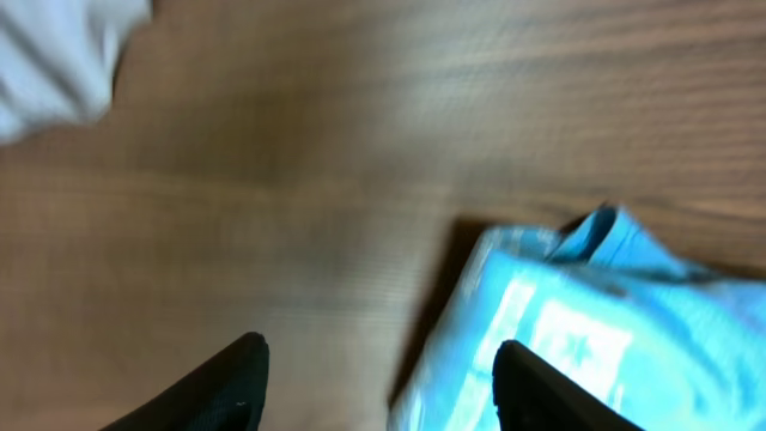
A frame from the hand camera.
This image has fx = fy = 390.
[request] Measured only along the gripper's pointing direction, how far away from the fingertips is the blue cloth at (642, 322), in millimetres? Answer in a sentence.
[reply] It's 78 millimeters.
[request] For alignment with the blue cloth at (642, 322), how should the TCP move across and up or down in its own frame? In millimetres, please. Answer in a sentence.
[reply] Shift 128 millimeters right and 59 millimeters down.
